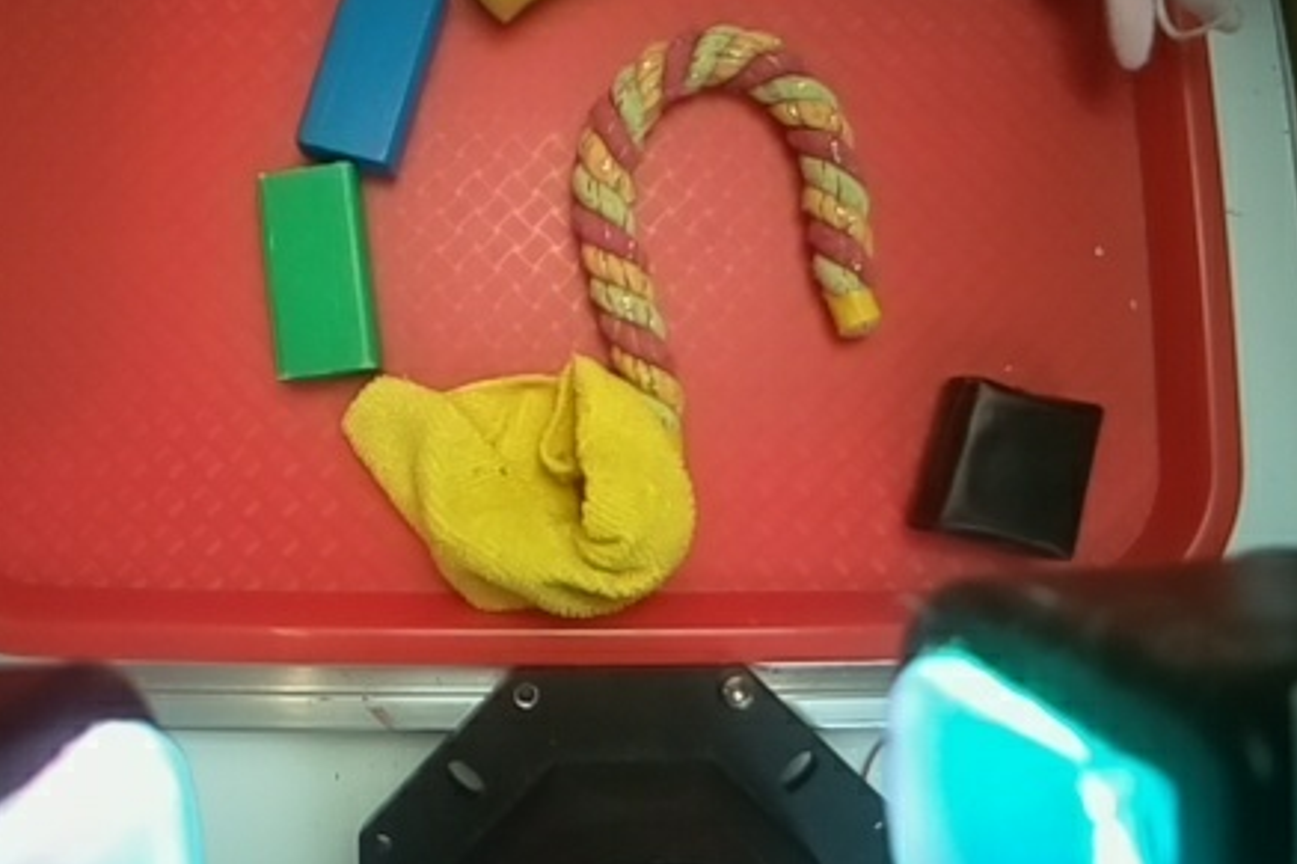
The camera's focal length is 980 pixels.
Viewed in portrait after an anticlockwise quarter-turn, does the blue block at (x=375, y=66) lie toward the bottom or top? Bottom
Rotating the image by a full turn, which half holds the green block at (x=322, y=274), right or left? Left
